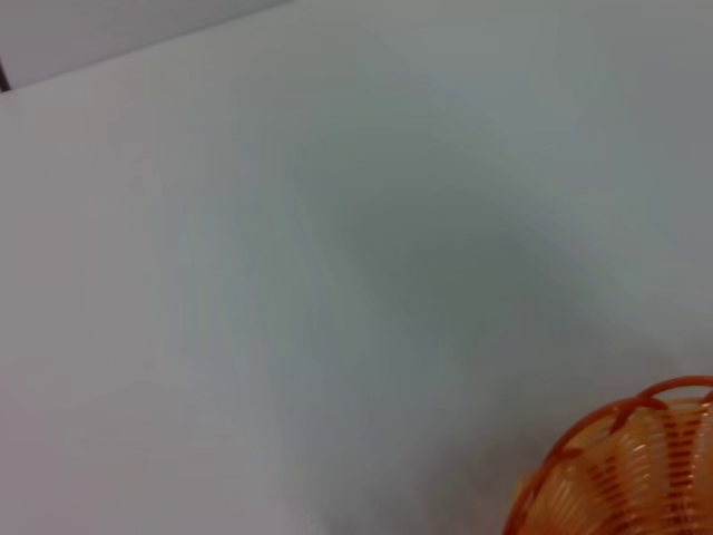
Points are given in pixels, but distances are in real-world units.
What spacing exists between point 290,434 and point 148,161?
146 millimetres

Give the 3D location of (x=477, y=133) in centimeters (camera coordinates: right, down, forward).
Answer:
(6.3, -6.8, 33.5)

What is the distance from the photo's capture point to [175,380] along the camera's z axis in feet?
0.87

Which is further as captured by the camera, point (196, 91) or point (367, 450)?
point (196, 91)

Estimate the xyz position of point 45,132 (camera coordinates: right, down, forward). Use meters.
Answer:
(-0.141, -0.064, 0.318)

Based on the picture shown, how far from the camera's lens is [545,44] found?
1.224 ft

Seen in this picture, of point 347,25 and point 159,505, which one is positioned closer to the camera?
point 159,505

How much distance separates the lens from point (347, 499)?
0.805 ft

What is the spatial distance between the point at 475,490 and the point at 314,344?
0.269 ft

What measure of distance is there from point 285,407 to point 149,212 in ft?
0.36

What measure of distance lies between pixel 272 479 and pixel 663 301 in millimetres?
181

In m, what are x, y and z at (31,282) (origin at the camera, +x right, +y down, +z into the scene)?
(-0.131, 0.005, 0.283)

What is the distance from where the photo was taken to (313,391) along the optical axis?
0.26 m

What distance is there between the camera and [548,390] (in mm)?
270

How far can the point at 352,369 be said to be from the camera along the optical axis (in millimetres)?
270

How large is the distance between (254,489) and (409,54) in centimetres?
23.3

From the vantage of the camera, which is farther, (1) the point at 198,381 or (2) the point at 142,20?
(2) the point at 142,20

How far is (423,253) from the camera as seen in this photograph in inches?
11.75

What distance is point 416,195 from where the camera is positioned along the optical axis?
31.4cm

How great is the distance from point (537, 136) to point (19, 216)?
24.3 centimetres

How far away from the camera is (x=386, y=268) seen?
0.29 meters
